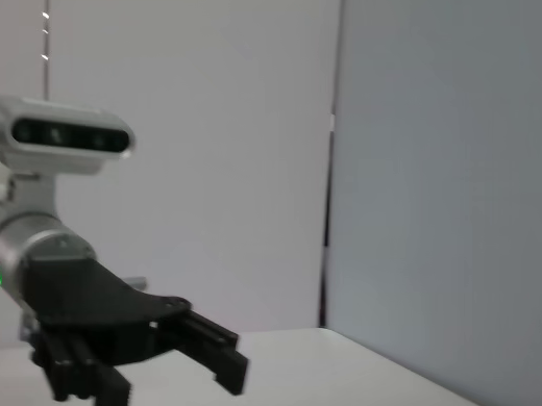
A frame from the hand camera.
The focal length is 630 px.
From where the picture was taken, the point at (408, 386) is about 73.0 centimeters away.
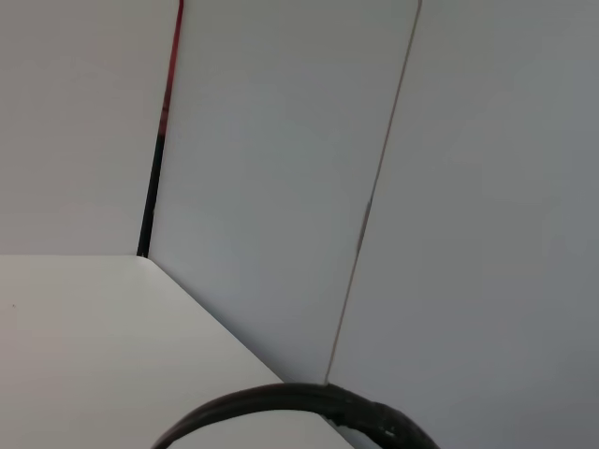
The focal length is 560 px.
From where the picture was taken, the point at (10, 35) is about 64.0 centimeters away.
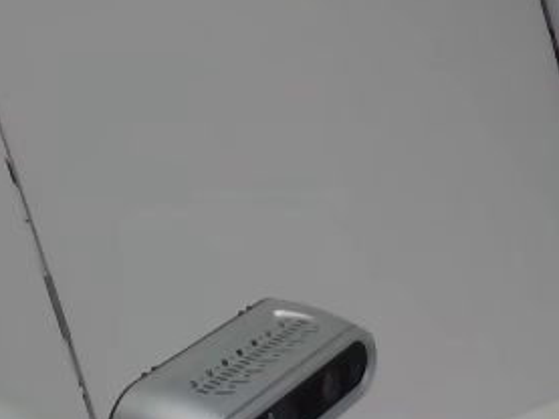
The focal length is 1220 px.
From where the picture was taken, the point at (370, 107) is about 86.4 centimeters away.
